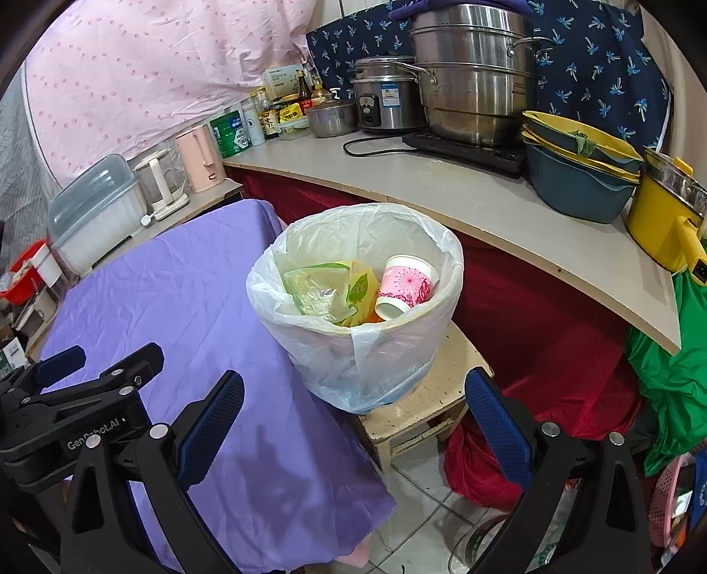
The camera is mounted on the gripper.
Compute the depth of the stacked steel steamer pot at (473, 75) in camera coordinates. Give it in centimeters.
That's 34 cm.
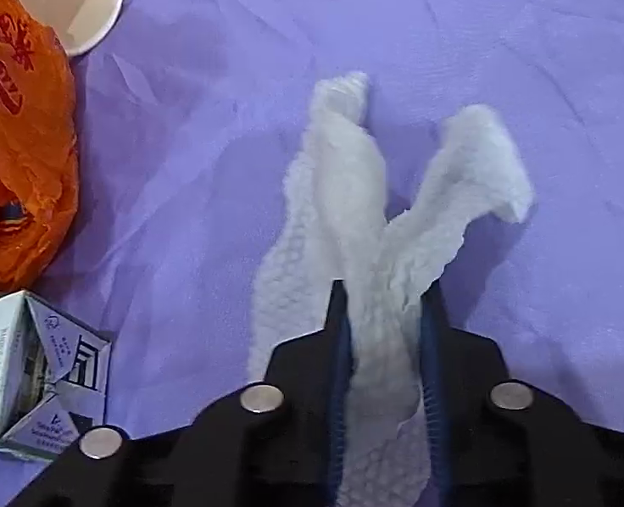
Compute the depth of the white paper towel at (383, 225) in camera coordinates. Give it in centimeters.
That's 14 cm.
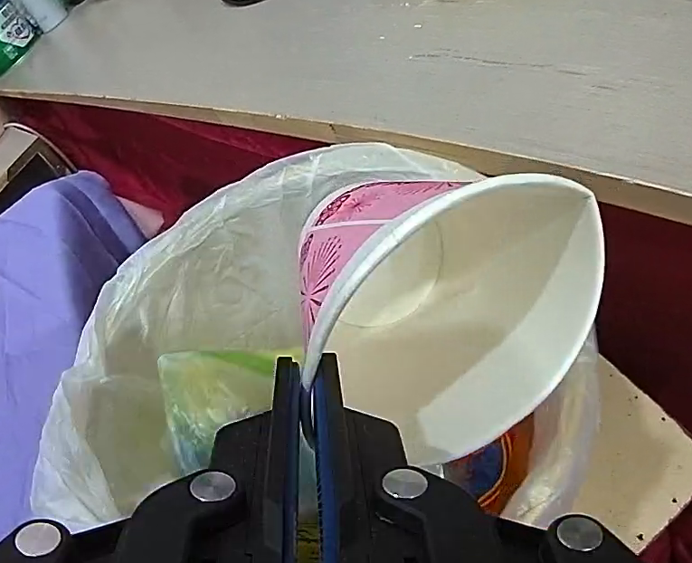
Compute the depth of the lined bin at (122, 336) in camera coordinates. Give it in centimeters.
That's 29 cm.
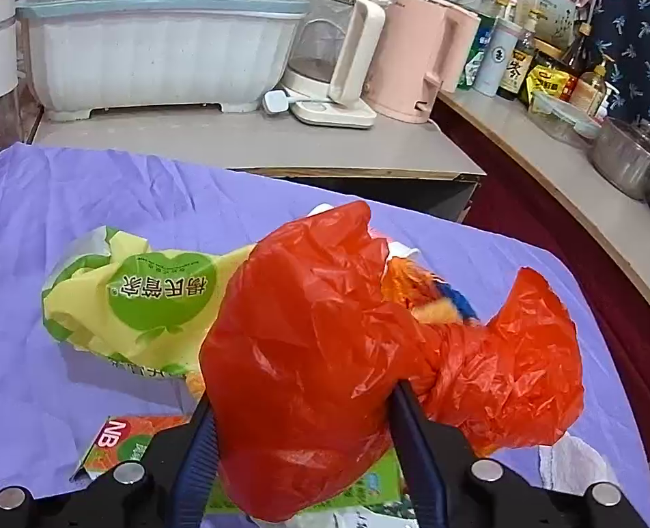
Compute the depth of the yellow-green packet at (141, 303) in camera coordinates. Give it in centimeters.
That's 18 cm.
